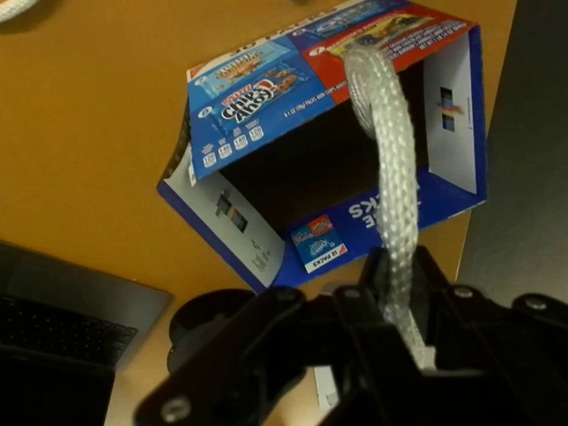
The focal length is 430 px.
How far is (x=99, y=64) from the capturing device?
0.495 meters

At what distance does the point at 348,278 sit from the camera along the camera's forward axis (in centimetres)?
75.1

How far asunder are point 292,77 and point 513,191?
189.2 centimetres

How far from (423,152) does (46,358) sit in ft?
2.291

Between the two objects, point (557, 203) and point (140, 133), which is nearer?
point (140, 133)

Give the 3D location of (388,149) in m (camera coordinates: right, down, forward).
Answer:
(0.037, -0.022, 0.151)

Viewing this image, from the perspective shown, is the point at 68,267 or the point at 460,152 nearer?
the point at 460,152

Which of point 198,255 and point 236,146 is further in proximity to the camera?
point 198,255

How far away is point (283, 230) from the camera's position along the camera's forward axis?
0.497 meters

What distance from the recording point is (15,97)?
505 millimetres

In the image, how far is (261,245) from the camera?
1.415 feet

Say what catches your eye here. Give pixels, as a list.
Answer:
- white rope [399, 178]

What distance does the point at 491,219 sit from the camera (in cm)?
203.4

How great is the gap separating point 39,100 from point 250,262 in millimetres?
313

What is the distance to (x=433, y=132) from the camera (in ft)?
1.364

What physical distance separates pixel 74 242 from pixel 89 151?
0.155m

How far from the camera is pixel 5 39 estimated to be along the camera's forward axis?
1.536ft

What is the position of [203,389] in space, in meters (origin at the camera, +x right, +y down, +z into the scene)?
(-0.016, 0.036, 0.090)
